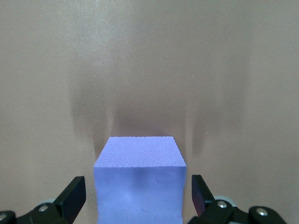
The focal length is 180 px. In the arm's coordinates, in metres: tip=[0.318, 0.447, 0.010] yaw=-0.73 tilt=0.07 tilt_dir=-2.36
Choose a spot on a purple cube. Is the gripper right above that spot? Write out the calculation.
Purple cube: at (139, 180)
Going straight down, the gripper lands at: (138, 178)
Error right in the image ≈ 0.003 m
Error up in the image ≈ 0.025 m
Image right, in the arm's axes = (cos(yaw), sin(yaw)) = (cos(-0.73), sin(-0.73)) = (0.745, -0.667)
Image up, in the arm's axes = (-sin(yaw), cos(yaw)) = (0.667, 0.745)
Move = error right × image right + error up × image up = 0.003 × (0.745, -0.667) + 0.025 × (0.667, 0.745) = (0.019, 0.017) m
Goal = tip + move = (0.318, 0.447) + (0.019, 0.017) = (0.337, 0.464) m
Length of the move = √(0.019² + 0.017²) = 0.025 m
Lined up (within 0.02 m)? 0.025 ≥ 0.02, so no
